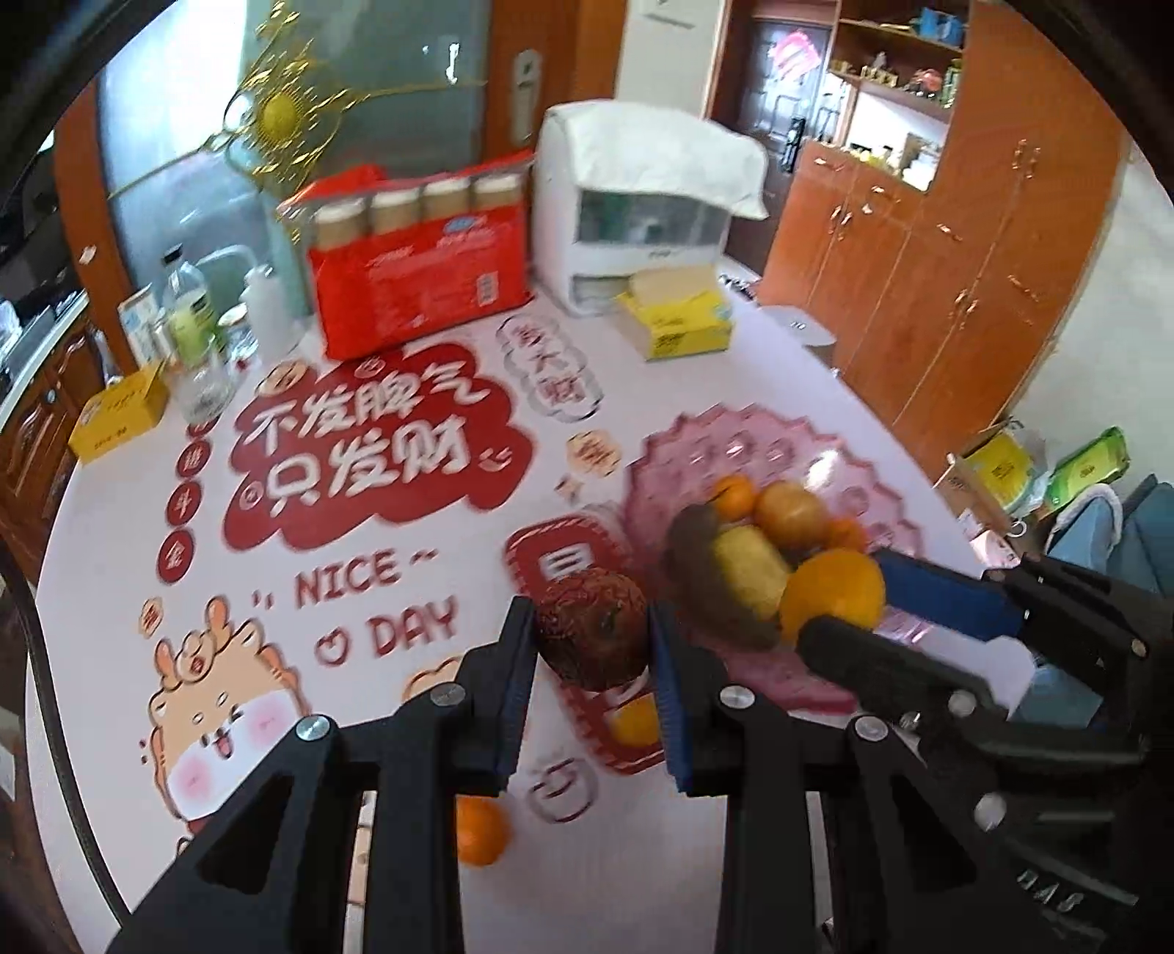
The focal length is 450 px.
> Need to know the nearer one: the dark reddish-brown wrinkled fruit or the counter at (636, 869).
The dark reddish-brown wrinkled fruit
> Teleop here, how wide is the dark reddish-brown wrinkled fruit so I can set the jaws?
0.028 m
